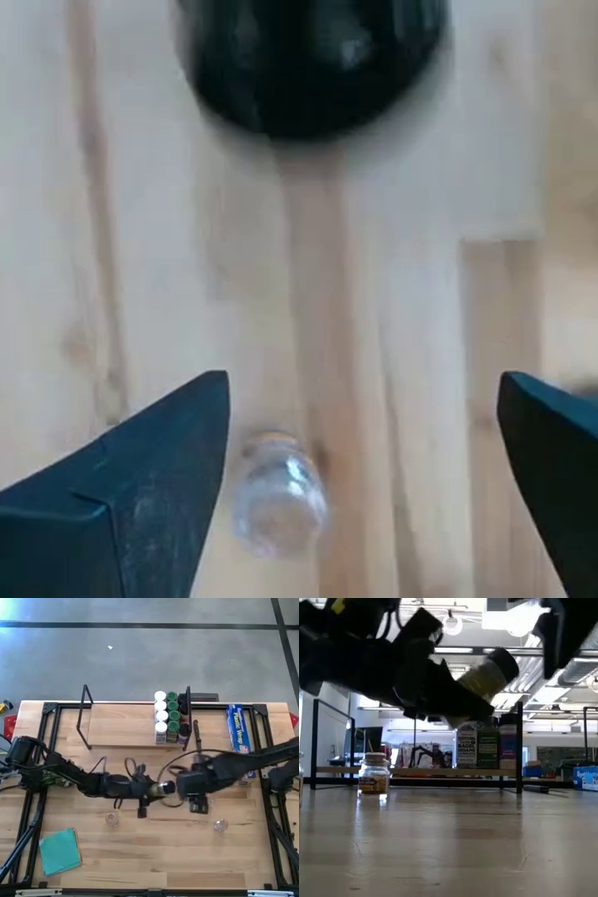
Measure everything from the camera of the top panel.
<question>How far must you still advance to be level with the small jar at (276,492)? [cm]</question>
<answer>About 8.4 centimeters</answer>
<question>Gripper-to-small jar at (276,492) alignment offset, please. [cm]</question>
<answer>2.7 centimeters to the left, then 9.6 centimeters down</answer>
